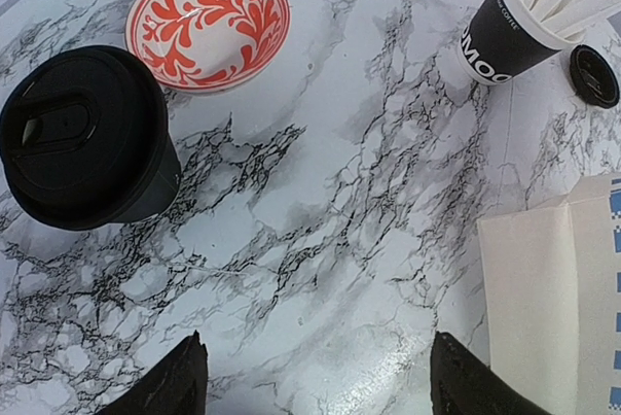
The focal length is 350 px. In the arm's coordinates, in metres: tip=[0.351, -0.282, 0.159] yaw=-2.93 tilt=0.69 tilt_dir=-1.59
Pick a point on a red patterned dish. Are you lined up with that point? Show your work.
Red patterned dish: pixel (209, 24)
Where the gripper would land if lowered vertically: (281, 300)
Gap right in the picture ≈ -0.062 m
Gap up in the picture ≈ 0.211 m
Picture right, in the arm's axes = (cos(yaw), sin(yaw)) = (cos(-2.93), sin(-2.93)) = (-0.978, -0.210)
Picture up, in the arm's axes = (-sin(yaw), cos(yaw)) = (0.210, -0.978)
Move = gap right × picture right + gap up × picture up = -0.062 × (-0.978, -0.210) + 0.211 × (0.210, -0.978) = (0.105, -0.193) m
New position = tip + move = (0.351, -0.282) + (0.105, -0.193) = (0.456, -0.475) m
Length of the move = √(0.105² + (-0.193)²) = 0.220 m
Lined up (within 0.02 m)? 0.220 ≥ 0.02, so no
